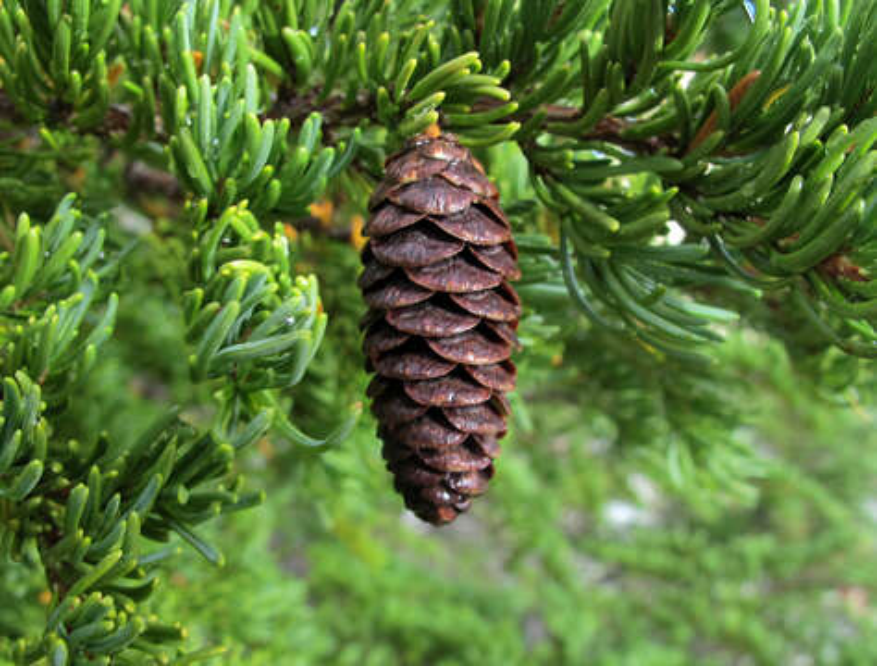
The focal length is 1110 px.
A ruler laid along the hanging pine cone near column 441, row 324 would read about 5.4 centimetres.
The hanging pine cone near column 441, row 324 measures 2.1 centimetres across.
